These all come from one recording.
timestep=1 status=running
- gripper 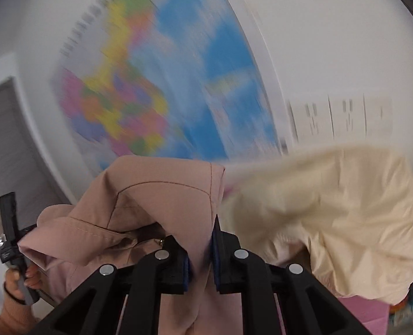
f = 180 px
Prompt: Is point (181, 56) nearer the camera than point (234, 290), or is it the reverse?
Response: point (234, 290)

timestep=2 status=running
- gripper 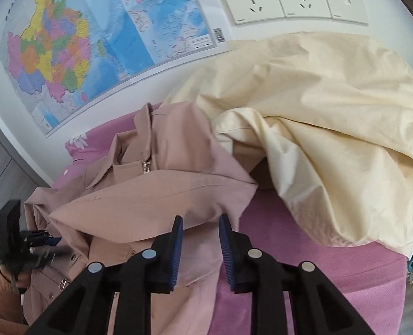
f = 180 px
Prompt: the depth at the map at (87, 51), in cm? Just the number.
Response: 28.9

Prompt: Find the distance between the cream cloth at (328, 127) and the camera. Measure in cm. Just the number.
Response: 11.3

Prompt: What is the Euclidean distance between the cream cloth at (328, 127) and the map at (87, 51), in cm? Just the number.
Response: 48.6

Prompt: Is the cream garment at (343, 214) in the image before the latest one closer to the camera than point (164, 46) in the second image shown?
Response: yep

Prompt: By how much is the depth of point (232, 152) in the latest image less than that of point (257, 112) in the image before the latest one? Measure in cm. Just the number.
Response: 21.1

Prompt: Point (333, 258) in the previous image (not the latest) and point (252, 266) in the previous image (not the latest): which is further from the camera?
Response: point (333, 258) in the previous image (not the latest)

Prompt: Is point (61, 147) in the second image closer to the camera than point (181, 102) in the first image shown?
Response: nope

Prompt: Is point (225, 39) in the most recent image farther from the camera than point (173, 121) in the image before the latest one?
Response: nope

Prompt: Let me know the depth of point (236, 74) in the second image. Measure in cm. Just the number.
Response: 18.4

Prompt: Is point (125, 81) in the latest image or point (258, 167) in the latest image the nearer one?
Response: point (258, 167) in the latest image

